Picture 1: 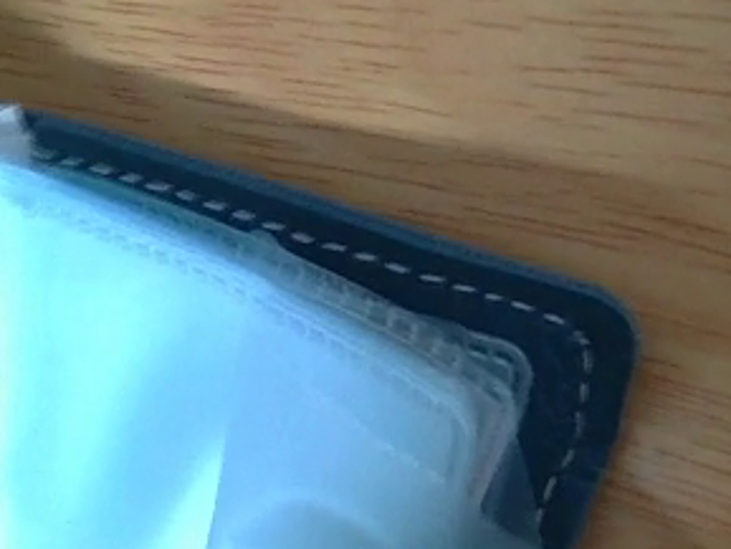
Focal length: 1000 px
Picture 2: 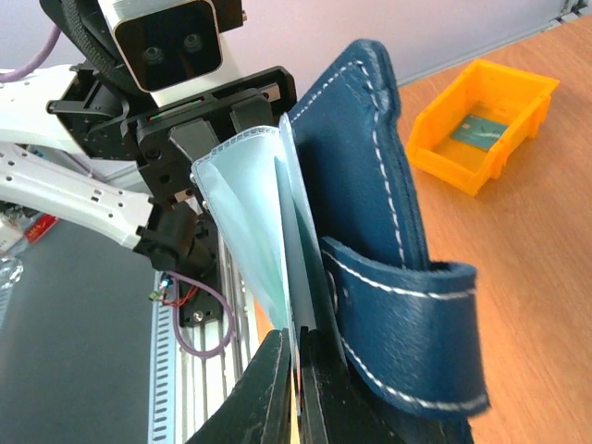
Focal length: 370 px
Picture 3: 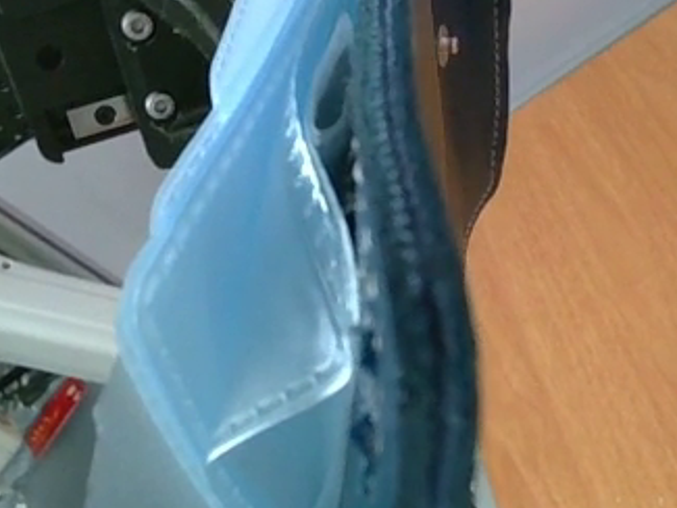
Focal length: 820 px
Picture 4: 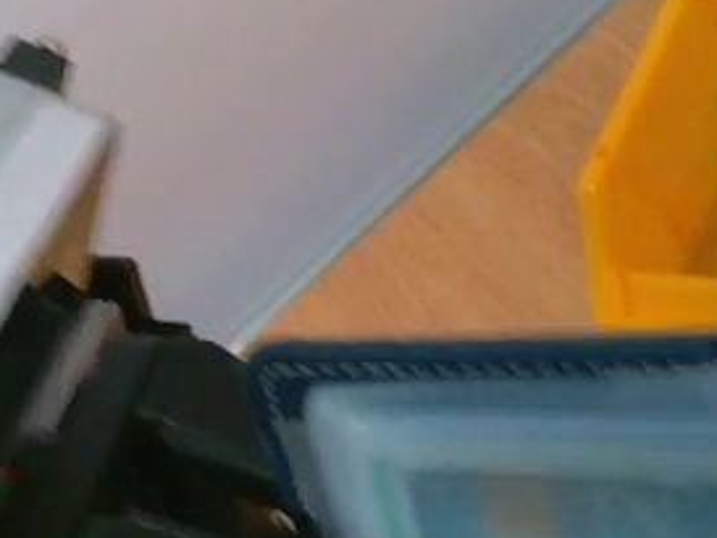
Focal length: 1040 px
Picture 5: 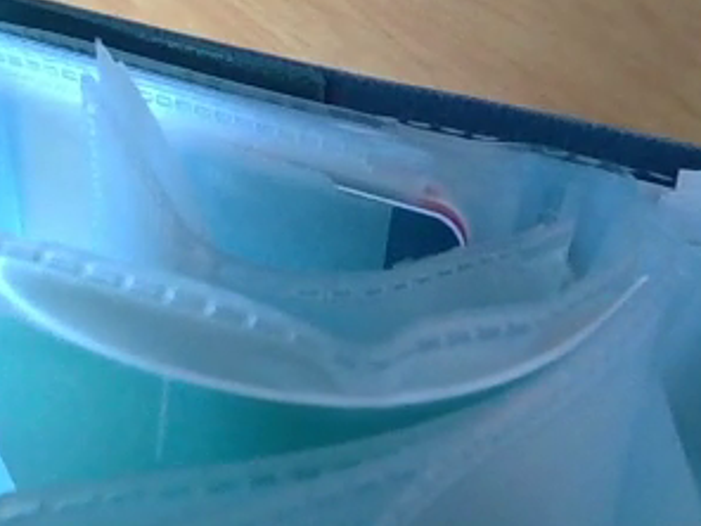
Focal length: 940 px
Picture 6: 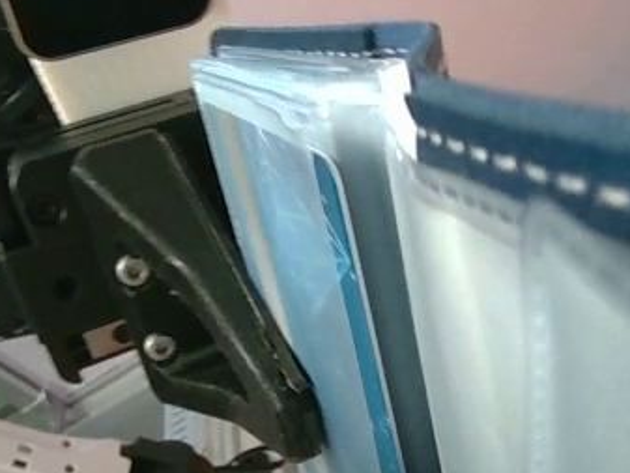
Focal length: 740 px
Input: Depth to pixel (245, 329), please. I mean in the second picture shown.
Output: Its depth is about 51.7 cm.
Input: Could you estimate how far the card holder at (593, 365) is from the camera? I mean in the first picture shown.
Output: That's 7.9 cm.
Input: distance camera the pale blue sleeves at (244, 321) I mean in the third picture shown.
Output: Close to 7.4 cm.
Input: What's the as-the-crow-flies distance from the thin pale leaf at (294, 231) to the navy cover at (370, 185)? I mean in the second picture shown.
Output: approx 2.8 cm
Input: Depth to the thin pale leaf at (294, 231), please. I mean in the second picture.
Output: The thin pale leaf at (294, 231) sits about 9.3 cm away.
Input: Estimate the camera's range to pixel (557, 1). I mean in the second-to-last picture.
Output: Approximately 19.1 cm.
